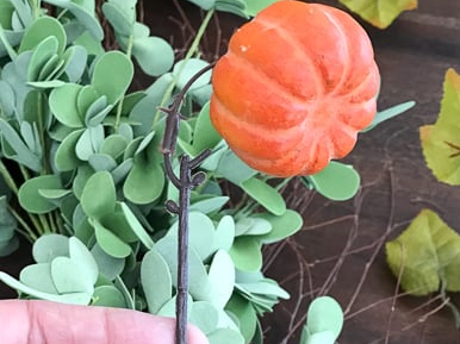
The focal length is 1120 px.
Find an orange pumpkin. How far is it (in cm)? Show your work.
Location: (296, 87)
Opposite edges: (246, 161), (343, 13)
Span in pixels = sqrt((343 - 246)**2 + (161 - 13)**2) = 177 px
Physical span ~ 4.8 cm
Distance from the camera = focal length * physical span / span in pixels = 1120 * 4.8 / 177 = 30.4 cm
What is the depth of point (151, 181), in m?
0.38
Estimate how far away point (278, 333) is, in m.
0.45
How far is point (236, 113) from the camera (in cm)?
30.5
